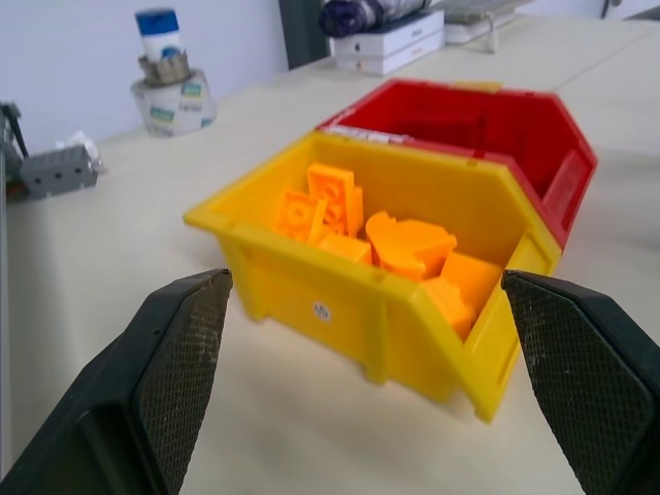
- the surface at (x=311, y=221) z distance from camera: 256 millimeters
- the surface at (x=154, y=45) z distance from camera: 485 millimeters
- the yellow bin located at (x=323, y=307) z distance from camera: 203 millimeters
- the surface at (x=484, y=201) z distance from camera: 229 millimeters
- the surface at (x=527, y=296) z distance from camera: 92 millimeters
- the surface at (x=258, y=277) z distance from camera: 222 millimeters
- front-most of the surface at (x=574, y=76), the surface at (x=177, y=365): The surface at (x=177, y=365)
